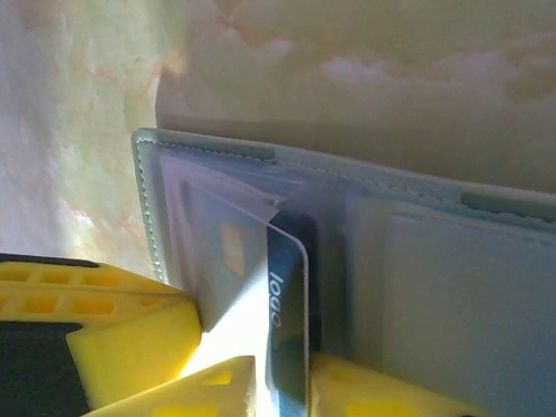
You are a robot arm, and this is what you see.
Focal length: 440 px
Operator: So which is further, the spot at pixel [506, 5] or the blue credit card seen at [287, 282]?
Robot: blue credit card seen at [287, 282]
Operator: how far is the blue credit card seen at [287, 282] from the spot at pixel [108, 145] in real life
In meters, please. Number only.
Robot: 0.101
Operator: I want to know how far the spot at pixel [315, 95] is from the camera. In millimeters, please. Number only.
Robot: 91
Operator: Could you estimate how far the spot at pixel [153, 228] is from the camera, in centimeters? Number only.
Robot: 14.8
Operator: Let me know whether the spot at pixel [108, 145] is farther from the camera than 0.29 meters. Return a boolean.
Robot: False
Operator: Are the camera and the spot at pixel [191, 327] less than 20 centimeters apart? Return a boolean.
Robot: True
